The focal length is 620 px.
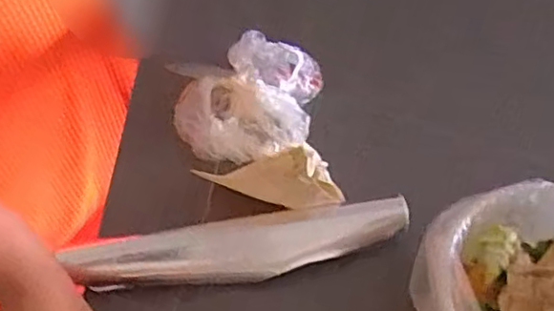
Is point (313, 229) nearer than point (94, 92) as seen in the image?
Yes

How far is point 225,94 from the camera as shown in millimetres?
600

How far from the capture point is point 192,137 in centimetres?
59.3

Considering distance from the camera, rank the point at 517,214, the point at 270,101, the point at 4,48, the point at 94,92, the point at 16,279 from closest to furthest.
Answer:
the point at 16,279
the point at 517,214
the point at 270,101
the point at 4,48
the point at 94,92

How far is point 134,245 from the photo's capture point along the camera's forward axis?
521 millimetres

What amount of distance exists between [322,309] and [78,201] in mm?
387

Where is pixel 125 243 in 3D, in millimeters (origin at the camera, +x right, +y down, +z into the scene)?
(-127, 74, 519)

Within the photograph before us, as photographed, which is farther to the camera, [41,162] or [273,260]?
[41,162]

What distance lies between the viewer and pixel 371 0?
88.9 cm

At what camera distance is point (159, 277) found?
52.9cm

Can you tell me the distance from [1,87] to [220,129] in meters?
0.265

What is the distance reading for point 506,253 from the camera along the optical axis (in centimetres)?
45.6

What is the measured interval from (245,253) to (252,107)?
141 mm

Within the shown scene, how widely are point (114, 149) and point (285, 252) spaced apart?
362 millimetres

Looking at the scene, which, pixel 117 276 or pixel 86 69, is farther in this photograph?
pixel 86 69

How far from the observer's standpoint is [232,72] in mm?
620

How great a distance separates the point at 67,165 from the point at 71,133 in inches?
2.00

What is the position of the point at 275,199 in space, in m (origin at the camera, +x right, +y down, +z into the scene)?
(-0.001, 0.039, 0.547)

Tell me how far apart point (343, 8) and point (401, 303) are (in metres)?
0.498

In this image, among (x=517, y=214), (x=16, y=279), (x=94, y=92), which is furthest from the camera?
(x=94, y=92)

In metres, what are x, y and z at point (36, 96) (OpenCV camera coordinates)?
(-0.268, -0.066, 0.687)

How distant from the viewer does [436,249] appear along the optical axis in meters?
0.441

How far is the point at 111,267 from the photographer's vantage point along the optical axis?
1.708 ft
